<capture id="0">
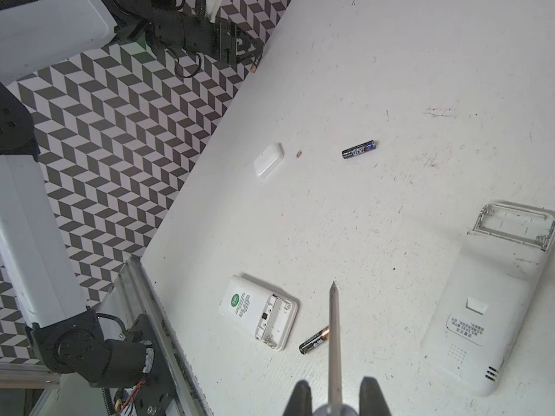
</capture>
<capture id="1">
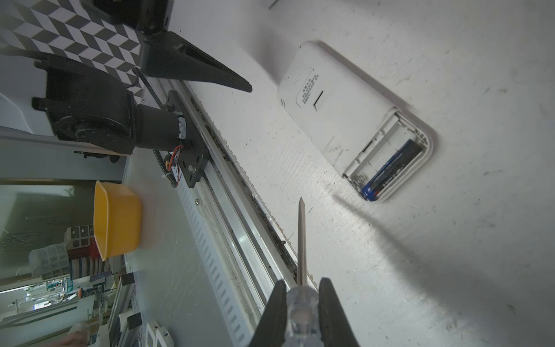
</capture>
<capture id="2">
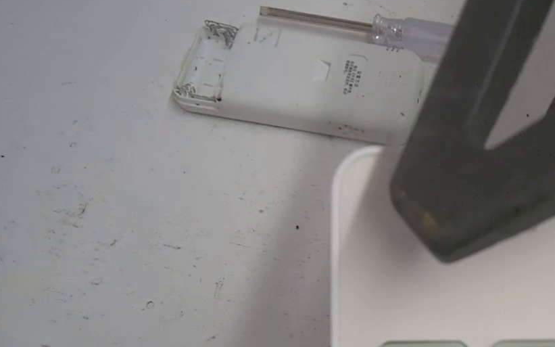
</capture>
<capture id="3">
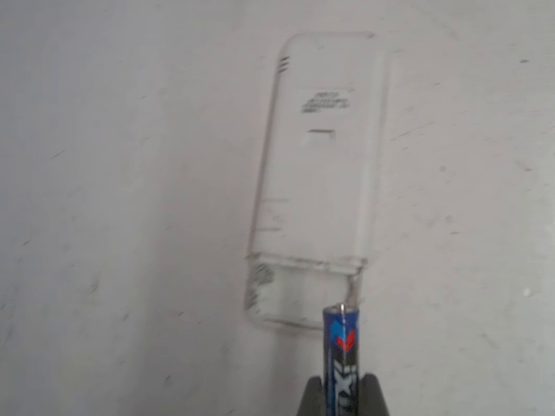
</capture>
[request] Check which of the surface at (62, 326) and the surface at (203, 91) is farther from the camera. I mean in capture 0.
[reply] the surface at (203, 91)
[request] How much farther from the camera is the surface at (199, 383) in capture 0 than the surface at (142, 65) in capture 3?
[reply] 5.8 inches
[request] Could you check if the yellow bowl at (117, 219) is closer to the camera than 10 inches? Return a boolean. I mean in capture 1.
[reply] false
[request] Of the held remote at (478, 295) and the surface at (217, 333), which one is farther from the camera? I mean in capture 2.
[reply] the surface at (217, 333)
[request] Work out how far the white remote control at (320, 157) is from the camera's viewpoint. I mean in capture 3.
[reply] roughly 6.8 inches
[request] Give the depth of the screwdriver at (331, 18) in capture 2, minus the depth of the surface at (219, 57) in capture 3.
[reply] 4.7 inches
